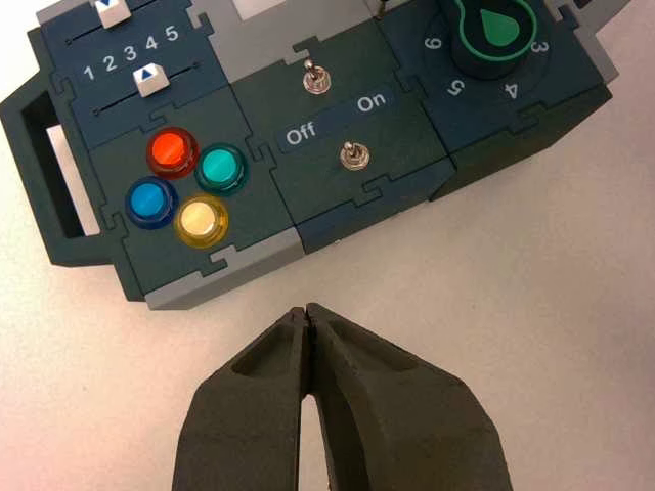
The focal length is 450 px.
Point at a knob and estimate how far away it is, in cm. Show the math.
Position in the image: (492, 25)
Edge pixels: (451, 39), (534, 39)
Apparent span = 534 − 451 = 83 px
Physical span ≈ 4.3 cm
Depth = focal length × physical span ÷ apparent span = 450 × 4.3 ÷ 83 = 23.3 cm
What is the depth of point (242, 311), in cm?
34.1
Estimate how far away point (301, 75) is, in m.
0.272
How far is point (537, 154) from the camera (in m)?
0.336
